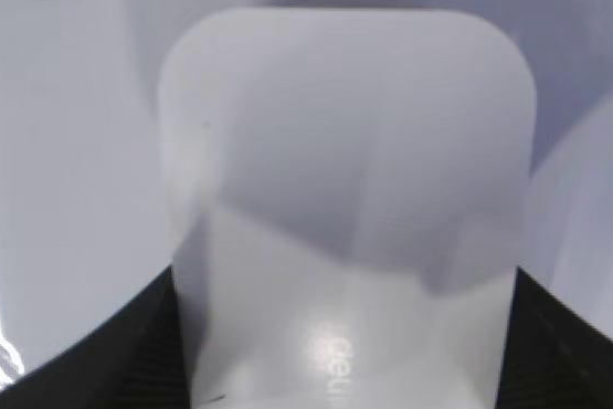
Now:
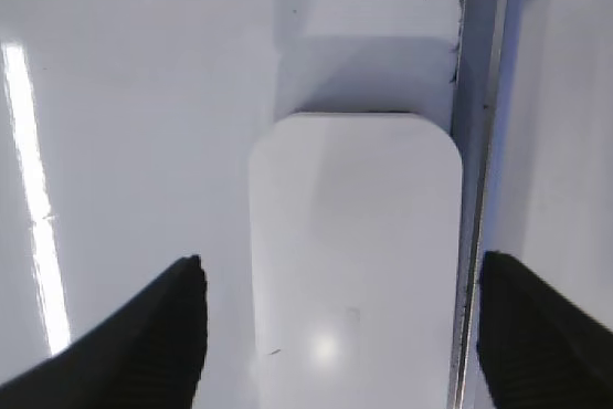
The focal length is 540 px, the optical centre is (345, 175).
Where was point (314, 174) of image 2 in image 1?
out of view
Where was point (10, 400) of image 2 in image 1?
on the gripper
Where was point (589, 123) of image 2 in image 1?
out of view
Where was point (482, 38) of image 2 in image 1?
out of view
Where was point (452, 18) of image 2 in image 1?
out of view
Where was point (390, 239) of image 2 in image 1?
out of view
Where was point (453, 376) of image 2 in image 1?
out of view
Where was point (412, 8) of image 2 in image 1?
out of view
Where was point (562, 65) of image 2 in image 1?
out of view
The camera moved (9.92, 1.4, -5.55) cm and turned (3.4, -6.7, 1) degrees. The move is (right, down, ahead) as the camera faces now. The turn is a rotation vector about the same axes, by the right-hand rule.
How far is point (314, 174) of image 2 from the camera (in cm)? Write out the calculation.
Same point in image 1: out of view, so can't triangulate
Depth ≈ 15.2 cm
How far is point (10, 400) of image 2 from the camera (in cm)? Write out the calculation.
Same point in image 1: it moves with the camera, so can't triangulate
Depth ≈ 6.8 cm
